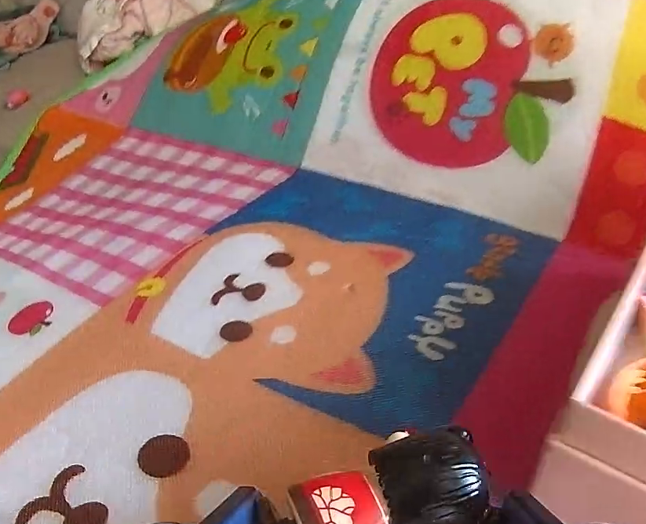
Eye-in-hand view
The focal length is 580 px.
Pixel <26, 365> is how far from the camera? approximately 27.7 centimetres
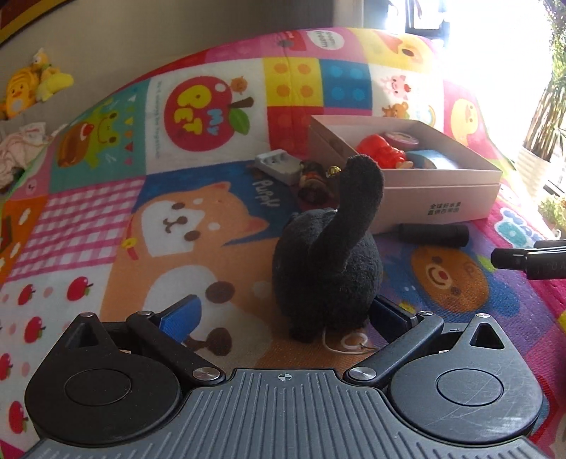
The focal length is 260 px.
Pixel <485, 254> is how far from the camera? approximately 22.1 centimetres
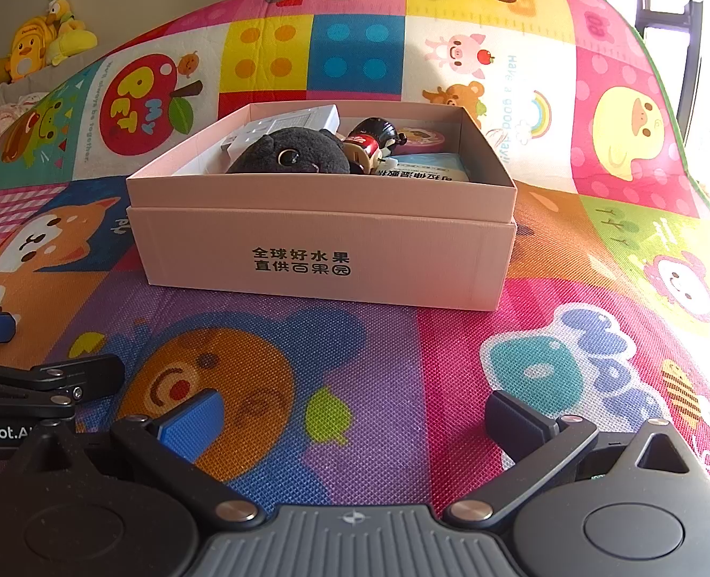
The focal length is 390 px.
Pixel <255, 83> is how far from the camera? approximately 38.6 centimetres
